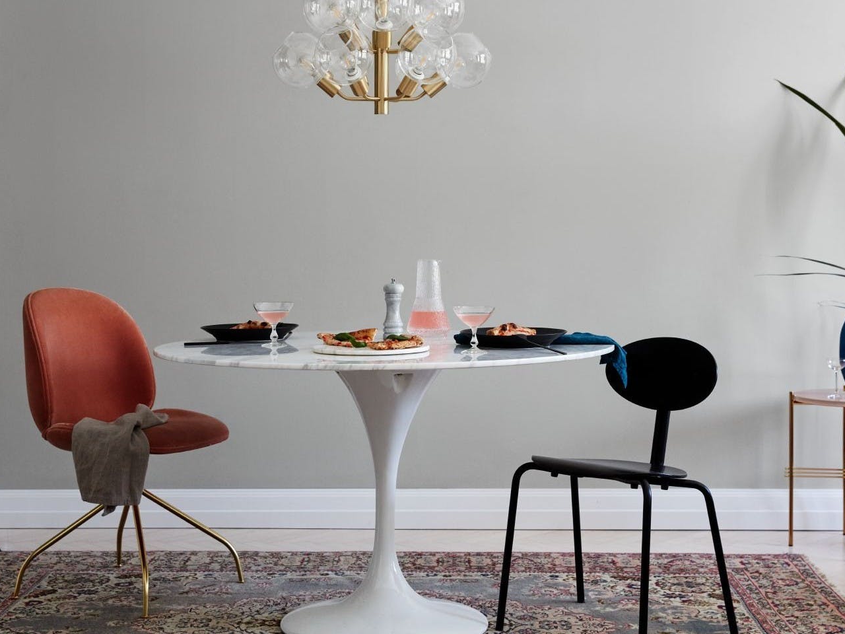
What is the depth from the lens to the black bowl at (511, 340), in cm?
262.1
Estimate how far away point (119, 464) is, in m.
2.920
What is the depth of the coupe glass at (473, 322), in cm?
262.9
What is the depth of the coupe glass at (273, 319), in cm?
274.2
